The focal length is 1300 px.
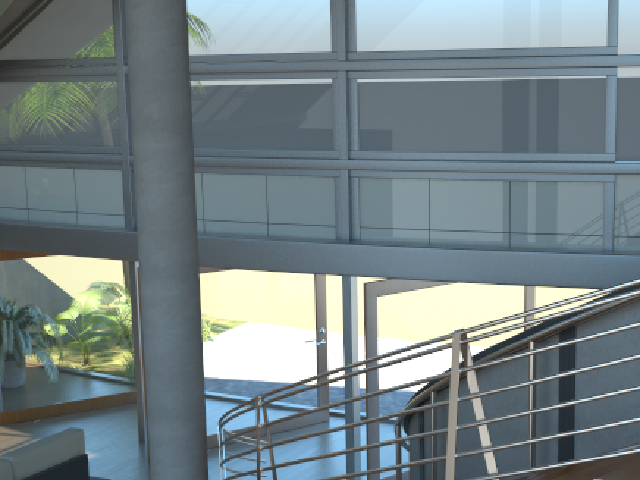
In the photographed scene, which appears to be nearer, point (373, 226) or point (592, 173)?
point (592, 173)

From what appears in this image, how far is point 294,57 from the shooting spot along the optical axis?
12.2 m

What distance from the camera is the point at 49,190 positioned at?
46.3 ft

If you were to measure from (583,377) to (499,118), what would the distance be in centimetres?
522

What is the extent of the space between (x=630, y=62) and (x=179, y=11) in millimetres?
4285

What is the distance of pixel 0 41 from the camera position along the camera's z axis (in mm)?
14183

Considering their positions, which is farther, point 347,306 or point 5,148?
point 5,148

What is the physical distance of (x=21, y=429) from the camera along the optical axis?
14402 millimetres

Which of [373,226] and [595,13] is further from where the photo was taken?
[373,226]

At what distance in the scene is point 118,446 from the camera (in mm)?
13597

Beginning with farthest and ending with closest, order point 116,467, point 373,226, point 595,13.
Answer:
point 116,467
point 373,226
point 595,13

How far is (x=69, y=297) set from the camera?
14.9m

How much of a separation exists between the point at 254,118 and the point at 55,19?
2.69 metres

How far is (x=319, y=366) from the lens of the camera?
46.7 ft

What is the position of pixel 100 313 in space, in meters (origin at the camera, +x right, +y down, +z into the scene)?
(-2.53, 0.85, 15.12)

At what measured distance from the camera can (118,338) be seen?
15261mm

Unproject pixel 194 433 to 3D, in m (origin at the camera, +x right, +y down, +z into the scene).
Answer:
(-0.82, 1.26, 8.45)

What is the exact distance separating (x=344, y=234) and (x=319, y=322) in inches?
90.3

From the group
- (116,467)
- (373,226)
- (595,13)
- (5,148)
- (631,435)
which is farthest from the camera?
(5,148)

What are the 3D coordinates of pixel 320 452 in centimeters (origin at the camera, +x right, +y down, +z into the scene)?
(1, 217, 1317)

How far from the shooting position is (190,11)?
12.7 metres

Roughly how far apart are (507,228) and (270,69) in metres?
2.69

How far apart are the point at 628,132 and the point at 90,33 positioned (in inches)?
223
